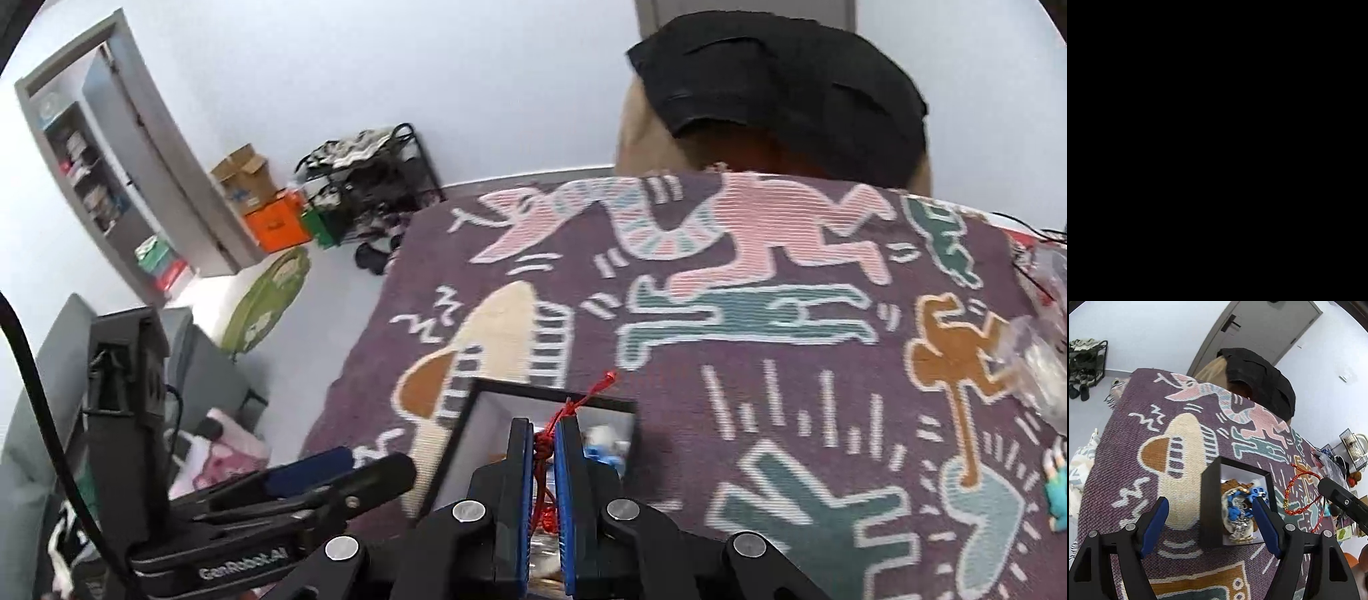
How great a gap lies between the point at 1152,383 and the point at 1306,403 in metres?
1.264

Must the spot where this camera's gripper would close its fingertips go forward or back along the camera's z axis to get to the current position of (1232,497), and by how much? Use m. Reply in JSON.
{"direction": "forward", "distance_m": 0.063}

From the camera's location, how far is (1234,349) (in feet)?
1.701

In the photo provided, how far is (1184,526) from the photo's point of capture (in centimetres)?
16.2

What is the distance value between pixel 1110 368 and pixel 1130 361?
274 millimetres

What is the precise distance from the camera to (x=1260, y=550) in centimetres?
19.3

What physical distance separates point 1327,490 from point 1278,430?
408mm

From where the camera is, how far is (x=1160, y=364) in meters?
1.254

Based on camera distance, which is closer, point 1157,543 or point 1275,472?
point 1157,543

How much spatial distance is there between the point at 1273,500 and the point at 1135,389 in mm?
333

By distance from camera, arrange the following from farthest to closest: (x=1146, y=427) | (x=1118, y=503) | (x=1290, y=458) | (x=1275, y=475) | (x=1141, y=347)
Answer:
(x=1141, y=347) → (x=1290, y=458) → (x=1275, y=475) → (x=1146, y=427) → (x=1118, y=503)

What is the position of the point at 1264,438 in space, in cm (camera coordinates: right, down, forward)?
(13.5, -3.6, 40.3)

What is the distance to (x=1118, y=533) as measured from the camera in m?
0.057

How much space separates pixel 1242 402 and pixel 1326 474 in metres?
0.451

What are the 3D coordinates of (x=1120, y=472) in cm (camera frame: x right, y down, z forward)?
(-12.8, 2.7, 15.0)

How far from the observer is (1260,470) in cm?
21.5

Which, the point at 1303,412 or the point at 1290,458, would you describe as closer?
the point at 1290,458

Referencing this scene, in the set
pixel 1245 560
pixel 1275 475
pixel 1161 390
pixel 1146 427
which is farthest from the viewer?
pixel 1275 475

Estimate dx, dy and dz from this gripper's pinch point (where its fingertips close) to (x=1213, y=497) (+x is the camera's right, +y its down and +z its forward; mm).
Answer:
(2, 13, 37)

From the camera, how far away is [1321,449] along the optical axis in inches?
30.24

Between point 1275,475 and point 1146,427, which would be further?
point 1275,475

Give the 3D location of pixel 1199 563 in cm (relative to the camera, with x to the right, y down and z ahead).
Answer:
(-2.2, 14.6, 14.0)

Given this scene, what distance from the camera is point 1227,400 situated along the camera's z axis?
388mm

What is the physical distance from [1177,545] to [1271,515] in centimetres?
12.7

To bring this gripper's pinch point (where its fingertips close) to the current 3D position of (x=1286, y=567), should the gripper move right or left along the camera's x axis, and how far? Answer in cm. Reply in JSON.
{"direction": "right", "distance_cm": 4.1}

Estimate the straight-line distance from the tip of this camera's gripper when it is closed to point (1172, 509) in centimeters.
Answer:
7.3

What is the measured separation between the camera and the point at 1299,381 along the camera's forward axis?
3.730 ft
